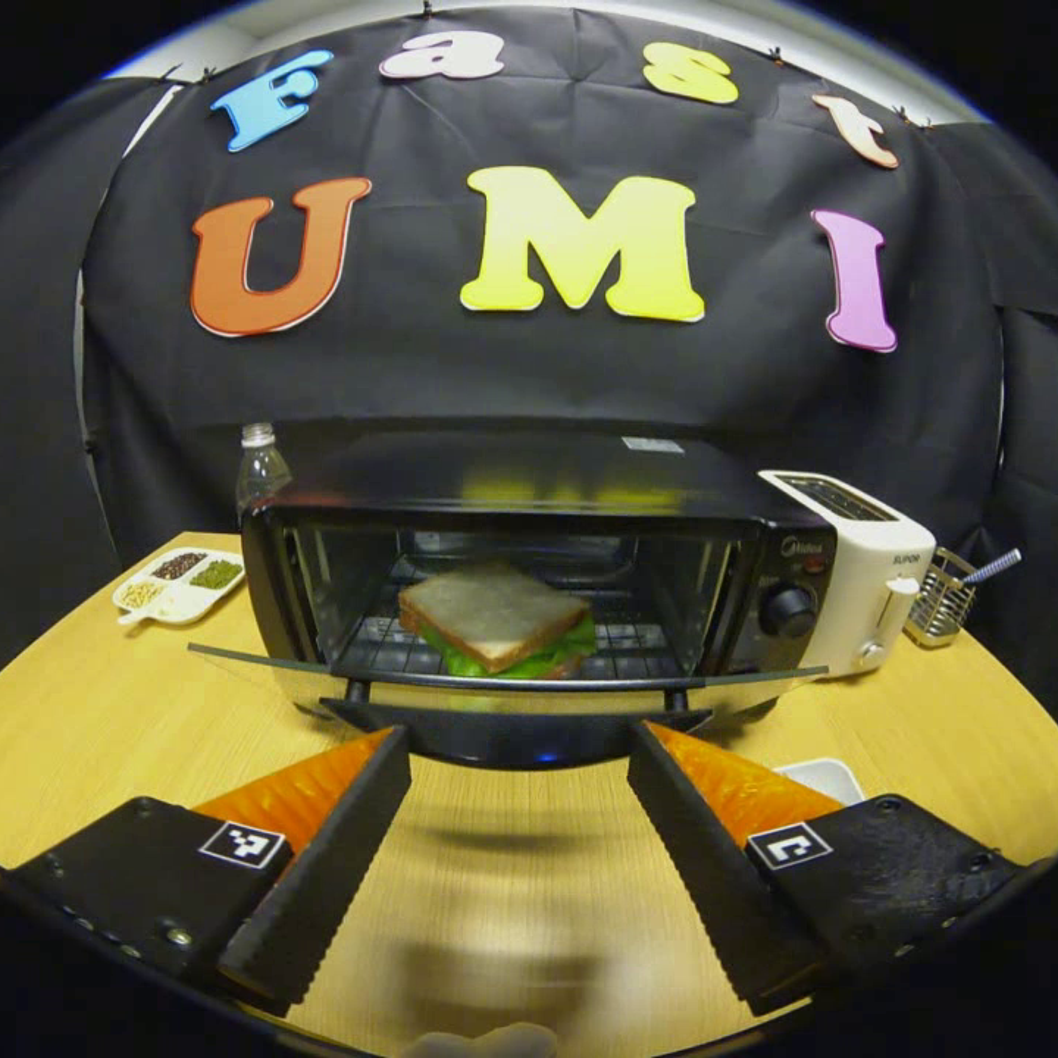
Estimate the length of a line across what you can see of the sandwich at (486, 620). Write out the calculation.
Real size: about 13.8 cm
Opposite edges: (400, 620), (591, 620)
Size in the image = 591 - 400 = 191 px
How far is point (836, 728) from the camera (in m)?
0.294
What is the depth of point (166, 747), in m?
0.247
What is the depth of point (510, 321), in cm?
56.4
